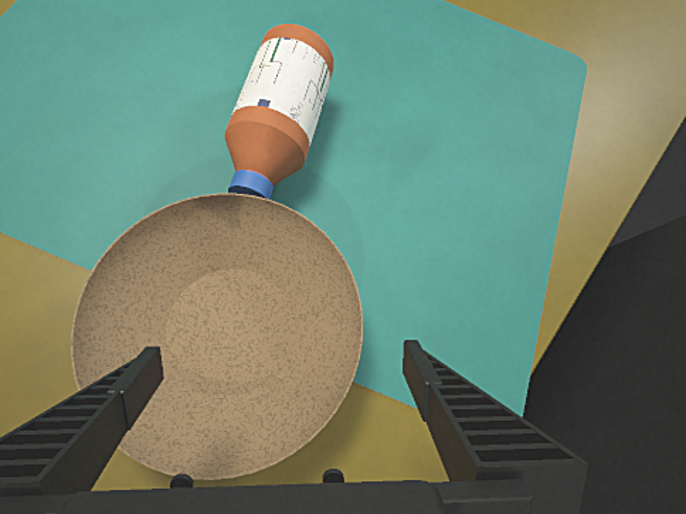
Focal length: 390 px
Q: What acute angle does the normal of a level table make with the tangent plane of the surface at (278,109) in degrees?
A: 79
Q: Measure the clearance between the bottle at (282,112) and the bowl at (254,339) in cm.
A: 0.6
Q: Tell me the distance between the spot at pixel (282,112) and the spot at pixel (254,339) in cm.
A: 16.1
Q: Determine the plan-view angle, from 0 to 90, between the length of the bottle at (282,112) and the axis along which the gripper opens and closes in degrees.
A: 75
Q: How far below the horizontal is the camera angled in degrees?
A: 69
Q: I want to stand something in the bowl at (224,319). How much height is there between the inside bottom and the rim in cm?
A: 4.1
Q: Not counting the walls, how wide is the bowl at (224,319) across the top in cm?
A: 16.9
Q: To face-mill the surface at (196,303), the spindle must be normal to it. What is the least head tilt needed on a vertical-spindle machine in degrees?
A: 0
